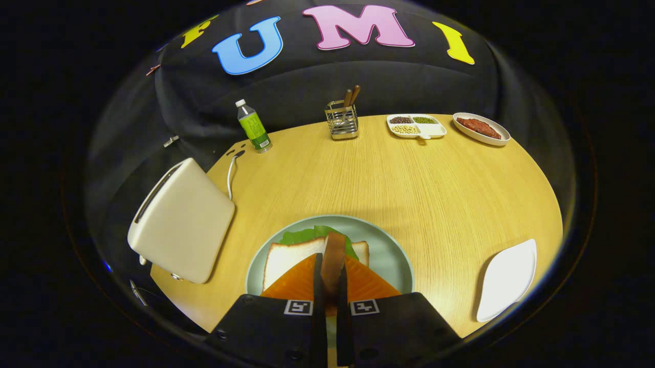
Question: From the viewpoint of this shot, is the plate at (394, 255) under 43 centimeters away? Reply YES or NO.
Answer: YES

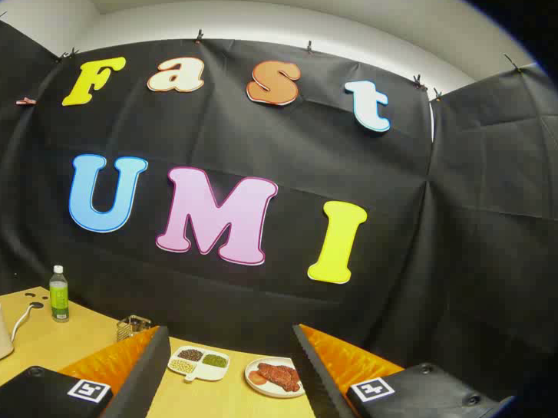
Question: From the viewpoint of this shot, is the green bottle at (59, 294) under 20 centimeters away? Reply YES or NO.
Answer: NO

